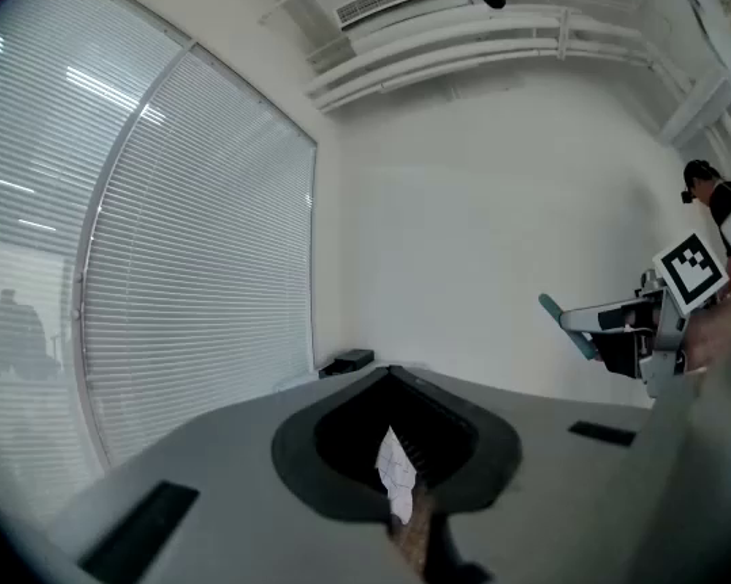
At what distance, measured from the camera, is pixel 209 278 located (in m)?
0.72

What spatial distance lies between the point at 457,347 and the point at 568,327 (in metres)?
1.00

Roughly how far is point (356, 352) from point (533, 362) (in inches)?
40.82

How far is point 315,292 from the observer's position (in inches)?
48.69

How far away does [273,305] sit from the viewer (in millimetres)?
1003

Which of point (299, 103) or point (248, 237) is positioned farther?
point (299, 103)

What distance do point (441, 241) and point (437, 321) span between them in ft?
1.56

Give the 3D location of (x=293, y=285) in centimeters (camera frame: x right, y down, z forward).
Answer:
(-40.3, -3.4, 112.5)

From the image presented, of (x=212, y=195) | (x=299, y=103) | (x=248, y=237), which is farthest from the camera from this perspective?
(x=299, y=103)

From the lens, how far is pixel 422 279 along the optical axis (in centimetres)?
118.9

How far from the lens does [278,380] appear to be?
0.99m

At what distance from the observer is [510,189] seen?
940 mm

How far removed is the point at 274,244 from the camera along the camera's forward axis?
1.01m

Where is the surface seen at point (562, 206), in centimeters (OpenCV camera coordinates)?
(111.8, -46.5, 80.3)

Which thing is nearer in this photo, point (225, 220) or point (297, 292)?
point (225, 220)

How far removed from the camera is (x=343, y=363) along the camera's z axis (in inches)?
45.13

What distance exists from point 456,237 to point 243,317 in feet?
3.88

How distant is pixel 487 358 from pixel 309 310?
3.458 ft

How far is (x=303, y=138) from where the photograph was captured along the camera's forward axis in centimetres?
114.3

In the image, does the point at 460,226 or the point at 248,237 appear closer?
the point at 248,237

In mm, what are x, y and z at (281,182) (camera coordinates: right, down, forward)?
(-488, -612, 1026)

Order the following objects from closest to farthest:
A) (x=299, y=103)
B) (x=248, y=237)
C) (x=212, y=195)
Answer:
(x=212, y=195) < (x=248, y=237) < (x=299, y=103)

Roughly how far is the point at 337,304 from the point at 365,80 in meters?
1.62
